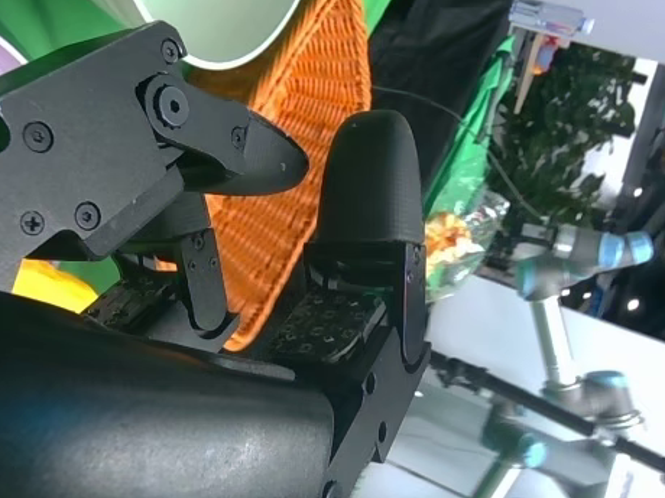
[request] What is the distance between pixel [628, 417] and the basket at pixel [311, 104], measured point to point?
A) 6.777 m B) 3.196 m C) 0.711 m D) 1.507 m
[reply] D
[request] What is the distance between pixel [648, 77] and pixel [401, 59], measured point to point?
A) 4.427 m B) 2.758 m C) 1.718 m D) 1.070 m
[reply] A
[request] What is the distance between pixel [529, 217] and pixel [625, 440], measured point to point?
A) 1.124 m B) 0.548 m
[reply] B
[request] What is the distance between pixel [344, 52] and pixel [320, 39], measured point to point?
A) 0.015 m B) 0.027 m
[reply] B
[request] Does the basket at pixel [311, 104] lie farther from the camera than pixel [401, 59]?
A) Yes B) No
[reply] B
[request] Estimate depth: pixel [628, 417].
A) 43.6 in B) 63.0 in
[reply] B
